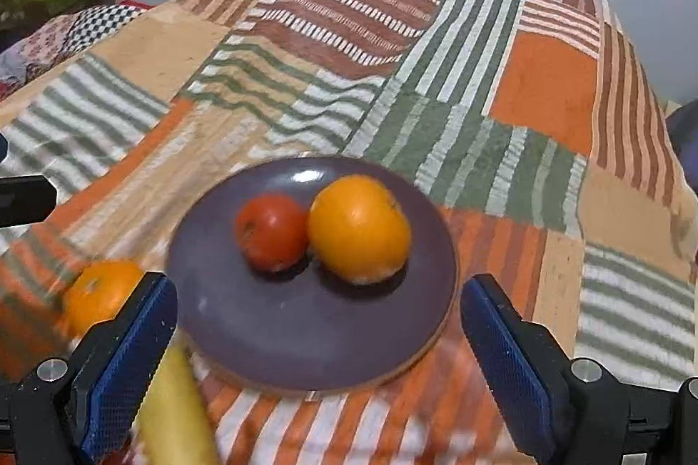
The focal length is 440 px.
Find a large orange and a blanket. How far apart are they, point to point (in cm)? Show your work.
Large orange: at (358, 226), depth ≈ 25.2 cm
Blanket: at (505, 94), depth ≈ 43.0 cm
Offset across the image ≈ 20.7 cm
Depth offset = 43.0 − 25.2 = 17.8 cm
Total distance = √(offset across the image² + depth offset²) = √(20.7² + 17.8²) = 27.3 cm
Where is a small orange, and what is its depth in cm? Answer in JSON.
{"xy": [105, 284], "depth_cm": 23.1}
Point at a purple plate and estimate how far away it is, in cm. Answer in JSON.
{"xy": [299, 332], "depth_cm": 25.9}
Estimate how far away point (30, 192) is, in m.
0.143
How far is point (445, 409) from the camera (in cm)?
21.4
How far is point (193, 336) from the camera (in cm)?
24.5
